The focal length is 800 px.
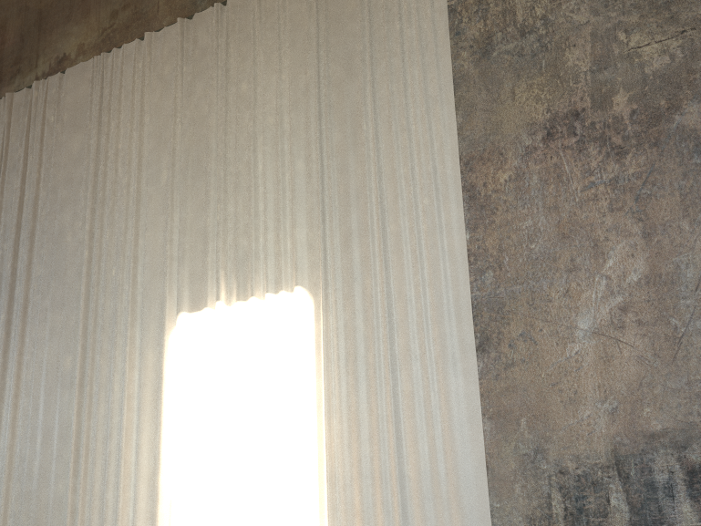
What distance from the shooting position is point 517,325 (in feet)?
25.4

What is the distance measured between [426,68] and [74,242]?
513 cm

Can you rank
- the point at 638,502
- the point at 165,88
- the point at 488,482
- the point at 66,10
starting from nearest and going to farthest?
the point at 638,502 → the point at 488,482 → the point at 165,88 → the point at 66,10

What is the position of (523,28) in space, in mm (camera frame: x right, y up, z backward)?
(1816, 2434, -8894)

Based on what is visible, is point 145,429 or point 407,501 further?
point 145,429

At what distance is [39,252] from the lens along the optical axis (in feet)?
36.1

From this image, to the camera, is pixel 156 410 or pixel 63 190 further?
pixel 63 190

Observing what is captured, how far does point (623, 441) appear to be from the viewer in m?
6.92

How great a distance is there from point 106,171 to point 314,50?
331cm

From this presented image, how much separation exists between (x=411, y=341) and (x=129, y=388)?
3640 millimetres

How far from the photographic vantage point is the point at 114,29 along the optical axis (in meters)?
12.1

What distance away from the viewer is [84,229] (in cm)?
1075

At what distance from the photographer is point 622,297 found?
7388 millimetres

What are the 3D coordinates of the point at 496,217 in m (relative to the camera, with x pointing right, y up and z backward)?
(1.47, 0.45, -8.25)

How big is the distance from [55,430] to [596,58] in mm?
7508

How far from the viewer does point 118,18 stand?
39.8 feet

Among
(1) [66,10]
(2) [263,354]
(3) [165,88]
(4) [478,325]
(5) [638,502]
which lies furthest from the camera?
(1) [66,10]

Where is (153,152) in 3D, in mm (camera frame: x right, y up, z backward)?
(-2558, 1415, -10604)

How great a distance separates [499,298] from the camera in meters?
7.91

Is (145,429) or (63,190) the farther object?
(63,190)

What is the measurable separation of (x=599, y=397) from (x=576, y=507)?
100cm

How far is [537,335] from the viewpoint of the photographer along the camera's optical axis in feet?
25.0

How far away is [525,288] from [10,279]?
7168 millimetres
